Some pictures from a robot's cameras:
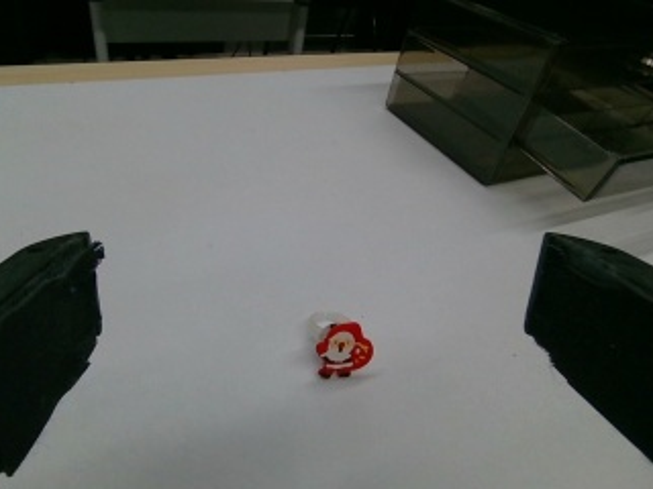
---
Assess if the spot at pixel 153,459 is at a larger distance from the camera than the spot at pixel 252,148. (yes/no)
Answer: no
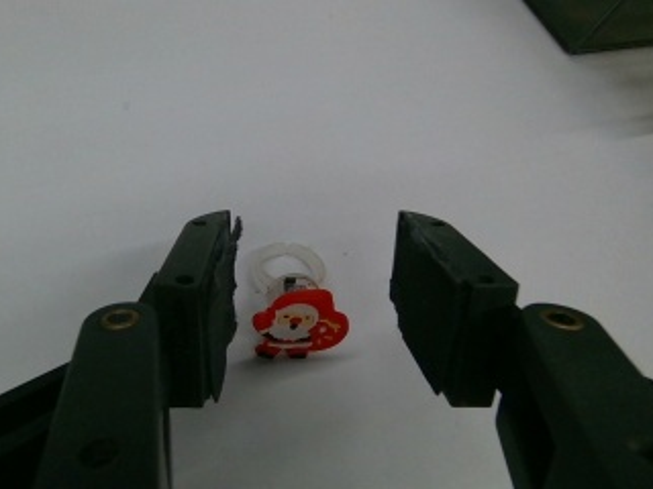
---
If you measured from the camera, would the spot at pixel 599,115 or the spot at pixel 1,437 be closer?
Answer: the spot at pixel 1,437
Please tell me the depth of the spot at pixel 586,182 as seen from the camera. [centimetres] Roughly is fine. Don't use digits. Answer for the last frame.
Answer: nineteen centimetres
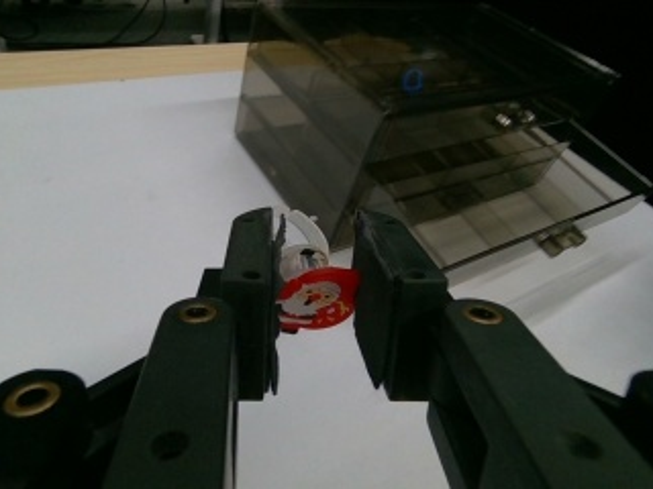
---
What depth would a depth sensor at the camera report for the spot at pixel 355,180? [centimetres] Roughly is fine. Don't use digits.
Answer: twenty-four centimetres
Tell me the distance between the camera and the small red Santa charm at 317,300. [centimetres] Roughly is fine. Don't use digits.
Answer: ten centimetres
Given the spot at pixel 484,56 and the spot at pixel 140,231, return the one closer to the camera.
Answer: the spot at pixel 140,231
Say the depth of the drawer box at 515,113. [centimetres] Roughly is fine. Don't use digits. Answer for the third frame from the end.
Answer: thirty-one centimetres
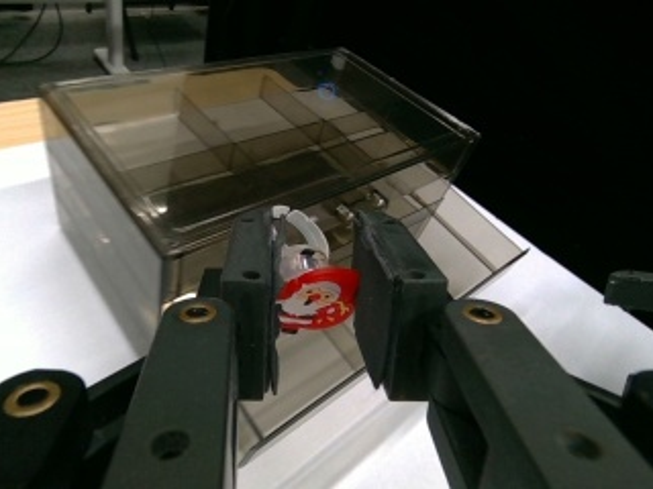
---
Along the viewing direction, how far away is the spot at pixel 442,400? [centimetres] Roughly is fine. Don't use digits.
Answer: eight centimetres
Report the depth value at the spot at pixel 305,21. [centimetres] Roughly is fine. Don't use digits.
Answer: one hundred twenty-eight centimetres
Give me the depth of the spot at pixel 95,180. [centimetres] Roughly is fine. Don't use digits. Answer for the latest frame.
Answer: nineteen centimetres
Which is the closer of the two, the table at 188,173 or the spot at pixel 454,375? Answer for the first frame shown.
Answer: the spot at pixel 454,375
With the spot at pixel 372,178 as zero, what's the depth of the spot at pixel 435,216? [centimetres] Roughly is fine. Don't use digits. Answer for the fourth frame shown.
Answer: eleven centimetres
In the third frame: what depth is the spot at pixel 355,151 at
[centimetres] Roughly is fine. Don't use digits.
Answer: twenty-four centimetres
